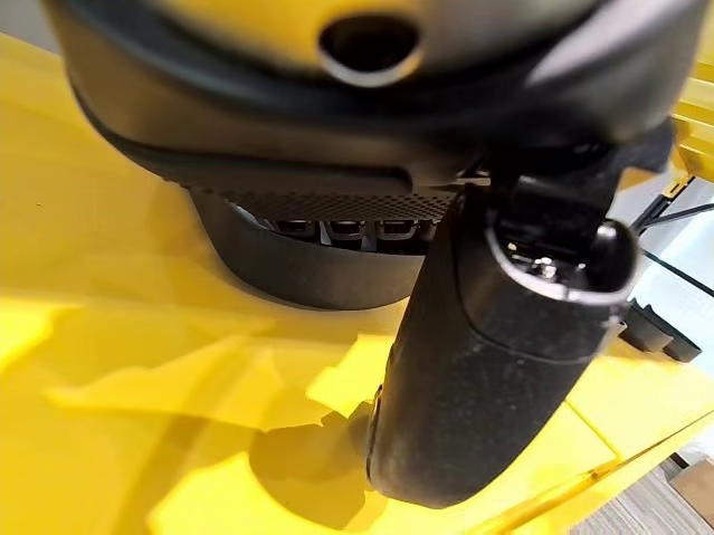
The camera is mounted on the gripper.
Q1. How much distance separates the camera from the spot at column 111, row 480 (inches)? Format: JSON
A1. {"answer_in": 3.8}

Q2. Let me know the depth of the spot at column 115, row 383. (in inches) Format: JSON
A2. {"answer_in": 4.6}

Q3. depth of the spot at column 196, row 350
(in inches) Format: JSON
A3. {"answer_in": 5.0}

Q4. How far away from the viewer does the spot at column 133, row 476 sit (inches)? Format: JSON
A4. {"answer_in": 3.9}

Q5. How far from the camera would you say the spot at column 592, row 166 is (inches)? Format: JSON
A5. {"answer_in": 2.4}

